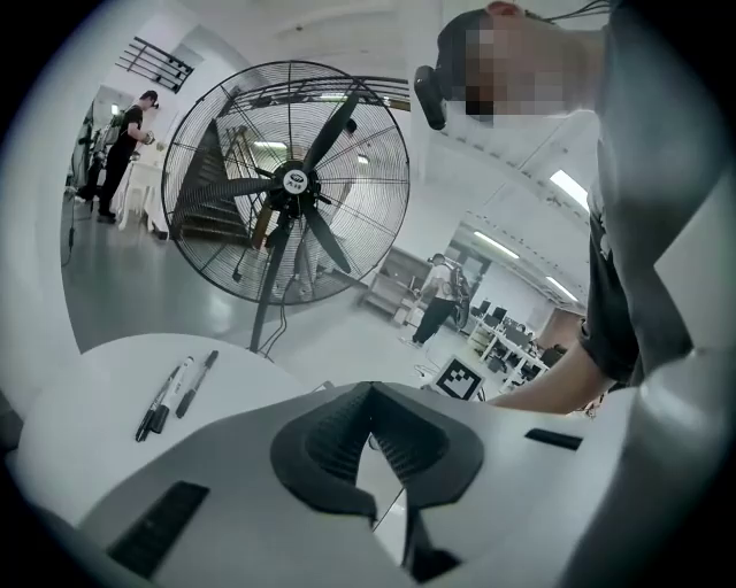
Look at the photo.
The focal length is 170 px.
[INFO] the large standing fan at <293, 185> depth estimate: 15.1 in
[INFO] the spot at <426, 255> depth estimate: 120.7 in
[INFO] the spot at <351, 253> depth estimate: 23.8 in
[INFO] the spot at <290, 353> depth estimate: 57.1 in
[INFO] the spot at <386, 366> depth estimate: 75.7 in
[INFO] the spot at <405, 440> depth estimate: 2.8 in
